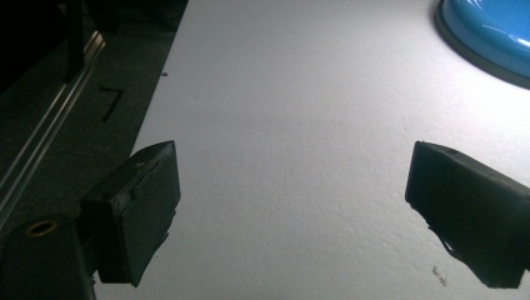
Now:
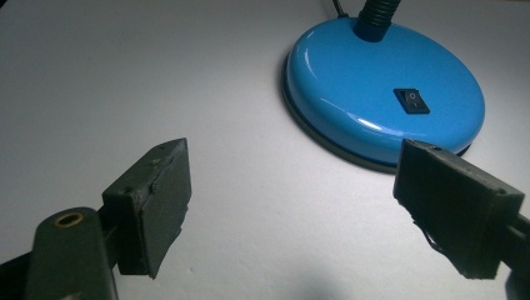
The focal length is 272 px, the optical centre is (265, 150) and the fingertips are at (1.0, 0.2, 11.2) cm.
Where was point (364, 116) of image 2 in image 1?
[523, 36]
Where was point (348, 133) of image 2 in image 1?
[514, 55]
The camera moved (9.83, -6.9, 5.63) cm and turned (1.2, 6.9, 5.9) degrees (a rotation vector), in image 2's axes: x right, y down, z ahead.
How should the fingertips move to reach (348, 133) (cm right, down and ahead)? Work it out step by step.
Same point in image 1: (514, 55)
Lens distortion: small
With the camera's turn undone = (514, 55) rotated by (-1.2, -6.9, -5.9) degrees = (449, 49)
Shift in x = 449 - 348 = 101 px
Pixels from centre = 449 - 265 = 184 px
Depth = (focal length * move right - pixels from centre * move ahead) / shift = (272 * 9.83 - 184 * 5.63) / 101 = (2673.76 - 1035.92) / 101 = 1637.84 / 101 = 16.2 cm
Right of the camera = (x - centre x) * depth / focal length = (348 - 265) * 16.2 / 272 = 4.9 cm
Down from the camera = (y - centre y) * depth / focal length = (133 - 150) * 16.2 / 272 = -1.0 cm
Offset = (right, down, depth) - fingertips = (4.9, -1.0, 16.2) - (1.0, 0.2, 11.2) = (3.9, -1.2, 5.0) cm
Between the fingers? no
